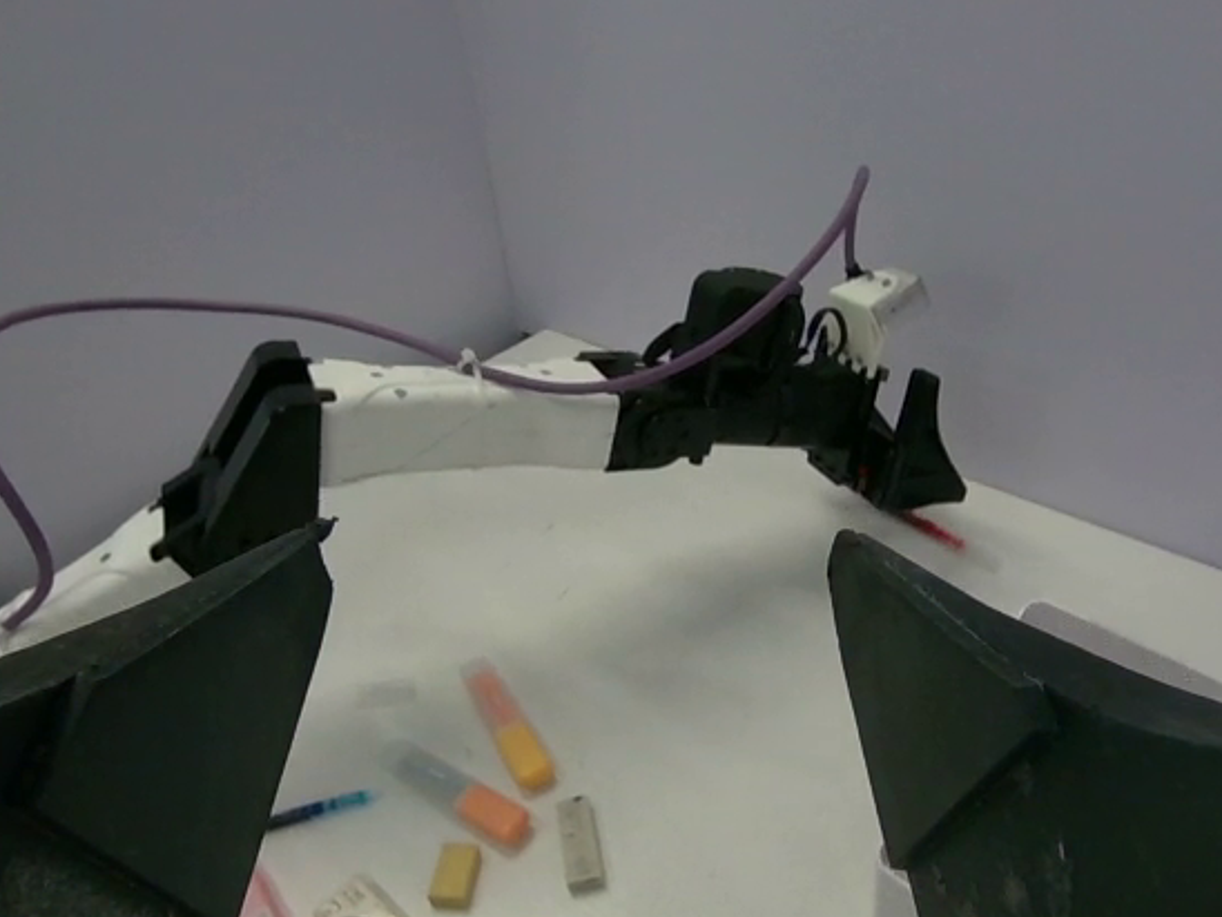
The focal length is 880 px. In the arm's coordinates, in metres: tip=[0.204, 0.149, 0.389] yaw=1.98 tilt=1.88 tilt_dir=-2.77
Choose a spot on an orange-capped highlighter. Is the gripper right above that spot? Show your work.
Orange-capped highlighter: at (518, 746)
Going straight down, the gripper lands: below the image
Gap right in the image ≈ -0.101 m
Gap up in the image ≈ 0.252 m
Image right, in the arm's axes = (cos(yaw), sin(yaw)) = (cos(1.98), sin(1.98)) = (-0.398, 0.917)
Image up, in the arm's axes = (-sin(yaw), cos(yaw)) = (-0.917, -0.398)
Move = gap right * image right + gap up * image up = -0.101 * (-0.398, 0.917) + 0.252 * (-0.917, -0.398) = (-0.191, -0.193) m
Target = tip + move = (0.204, 0.149) + (-0.191, -0.193) = (0.013, -0.044) m
Length of the move = sqrt((-0.191)^2 + (-0.193)^2) = 0.272 m
Lined up (within 0.02 m)? 0.272 >= 0.02, so no
